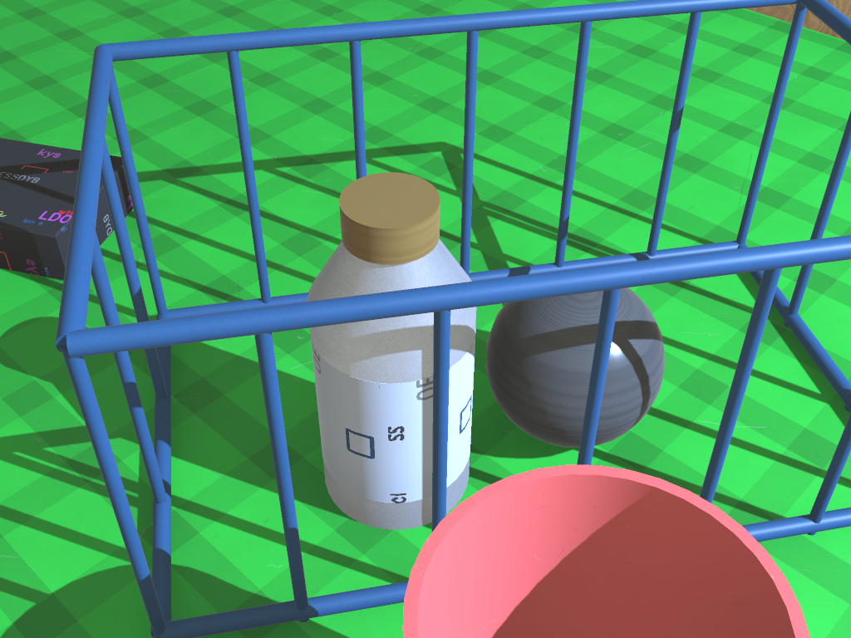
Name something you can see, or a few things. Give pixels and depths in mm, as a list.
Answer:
- ball (559, 364): 338 mm

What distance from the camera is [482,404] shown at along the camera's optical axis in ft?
1.308

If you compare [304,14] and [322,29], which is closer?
[322,29]

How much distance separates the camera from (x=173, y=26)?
2.209ft

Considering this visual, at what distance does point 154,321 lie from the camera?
0.771 feet

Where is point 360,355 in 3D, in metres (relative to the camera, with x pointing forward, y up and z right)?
(0.298, -0.011, -0.020)

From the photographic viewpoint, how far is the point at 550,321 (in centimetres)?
34.3

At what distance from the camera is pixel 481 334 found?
0.431 meters

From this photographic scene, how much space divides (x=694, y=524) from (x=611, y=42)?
1.613ft

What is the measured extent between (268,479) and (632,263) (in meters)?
0.178

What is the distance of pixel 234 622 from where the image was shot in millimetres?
315

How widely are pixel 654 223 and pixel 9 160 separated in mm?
317

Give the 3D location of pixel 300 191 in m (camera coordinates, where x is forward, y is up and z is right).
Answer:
(0.517, 0.067, -0.066)

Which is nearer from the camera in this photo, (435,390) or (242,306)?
(435,390)

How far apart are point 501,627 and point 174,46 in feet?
0.759

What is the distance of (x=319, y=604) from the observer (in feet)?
1.048

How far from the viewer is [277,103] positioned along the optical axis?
590mm

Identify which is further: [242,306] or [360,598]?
[242,306]
